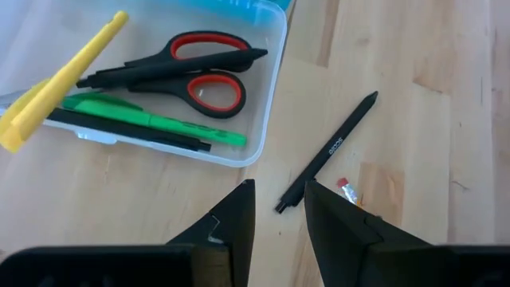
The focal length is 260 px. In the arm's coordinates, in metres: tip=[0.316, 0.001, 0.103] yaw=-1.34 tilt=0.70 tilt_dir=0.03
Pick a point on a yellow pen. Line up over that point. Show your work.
Yellow pen: pixel (60, 84)
Spot straight below the gripper: (248, 212)
Offset right in the picture ≈ -0.144 m
Offset up in the picture ≈ 0.087 m
Picture right, in the arm's axes = (cos(yaw), sin(yaw)) = (cos(-1.34), sin(-1.34)) = (0.229, -0.973)
Picture up, in the arm's axes = (-sin(yaw), cos(yaw)) = (0.973, 0.229)
Move = offset right × picture right + offset up × picture up = -0.144 × (0.229, -0.973) + 0.087 × (0.973, 0.229) = (0.052, 0.160) m
Goal = tip + move = (0.316, 0.001) + (0.052, 0.160) = (0.368, 0.161) m
Length of the move = √(0.052² + 0.160²) = 0.168 m
Lined up before moving (within 0.02 m)? 0.168 ≥ 0.02, so no
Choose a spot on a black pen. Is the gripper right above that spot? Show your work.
Black pen: pixel (327, 151)
Spot straight below the gripper: (248, 212)
Offset right in the picture ≈ 0.069 m
Offset up in the picture ≈ 0.053 m
Picture right, in the arm's axes = (cos(yaw), sin(yaw)) = (cos(-1.34), sin(-1.34)) = (0.229, -0.973)
Picture up, in the arm's axes = (-sin(yaw), cos(yaw)) = (0.973, 0.229)
Move = offset right × picture right + offset up × picture up = 0.069 × (0.229, -0.973) + 0.053 × (0.973, 0.229) = (0.067, -0.055) m
Goal = tip + move = (0.316, 0.001) + (0.067, -0.055) = (0.383, -0.054) m
Length of the move = √(0.067² + (-0.055)²) = 0.087 m
Lined up (within 0.02 m)? 0.087 ≥ 0.02, so no
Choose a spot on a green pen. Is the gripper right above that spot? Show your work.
Green pen: pixel (164, 123)
Spot straight below the gripper: (248, 212)
Offset right in the picture ≈ -0.071 m
Offset up in the picture ≈ 0.068 m
Picture right, in the arm's axes = (cos(yaw), sin(yaw)) = (cos(-1.34), sin(-1.34)) = (0.229, -0.973)
Picture up, in the arm's axes = (-sin(yaw), cos(yaw)) = (0.973, 0.229)
Move = offset right × picture right + offset up × picture up = -0.071 × (0.229, -0.973) + 0.068 × (0.973, 0.229) = (0.050, 0.085) m
Goal = tip + move = (0.316, 0.001) + (0.050, 0.085) = (0.366, 0.086) m
Length of the move = √(0.050² + 0.085²) = 0.099 m
Lined up (within 0.02 m)? 0.099 ≥ 0.02, so no
